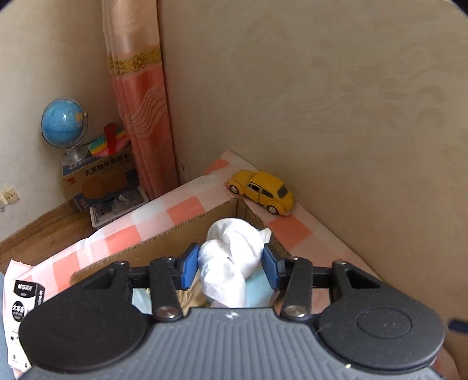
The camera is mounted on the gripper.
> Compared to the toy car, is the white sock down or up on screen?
down
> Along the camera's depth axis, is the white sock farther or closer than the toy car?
closer
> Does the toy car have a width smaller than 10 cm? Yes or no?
yes
